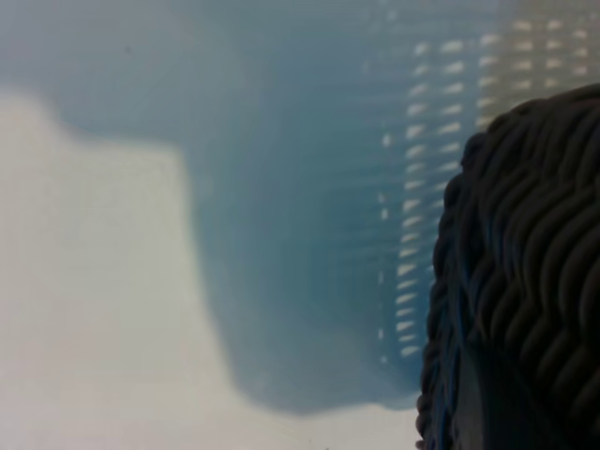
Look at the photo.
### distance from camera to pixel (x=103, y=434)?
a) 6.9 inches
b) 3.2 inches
a

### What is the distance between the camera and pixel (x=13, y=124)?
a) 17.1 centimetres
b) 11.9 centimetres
b

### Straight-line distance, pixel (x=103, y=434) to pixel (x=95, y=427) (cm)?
0.5 centimetres.

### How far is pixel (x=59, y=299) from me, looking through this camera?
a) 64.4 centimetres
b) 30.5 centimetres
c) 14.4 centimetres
c

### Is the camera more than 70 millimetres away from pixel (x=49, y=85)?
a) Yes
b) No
a

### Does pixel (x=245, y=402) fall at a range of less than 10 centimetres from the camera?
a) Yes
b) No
b

